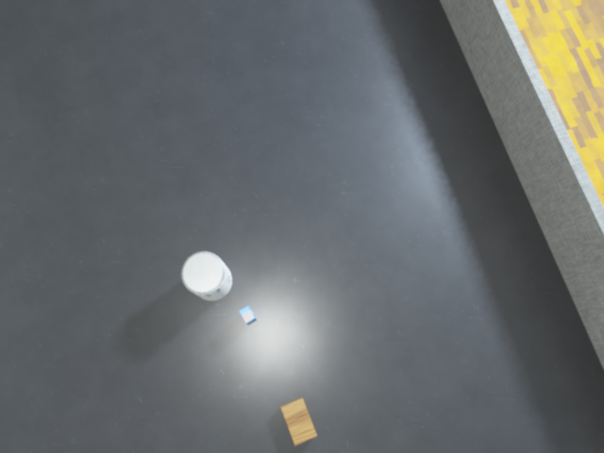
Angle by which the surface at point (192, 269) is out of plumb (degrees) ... 90
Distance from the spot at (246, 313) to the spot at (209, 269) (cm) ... 10.7
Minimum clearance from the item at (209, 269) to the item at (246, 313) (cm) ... 4.6
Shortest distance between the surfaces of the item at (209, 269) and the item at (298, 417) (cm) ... 22.3
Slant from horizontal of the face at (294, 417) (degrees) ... 0
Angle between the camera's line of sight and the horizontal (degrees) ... 76
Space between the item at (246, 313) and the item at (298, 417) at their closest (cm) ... 15.5
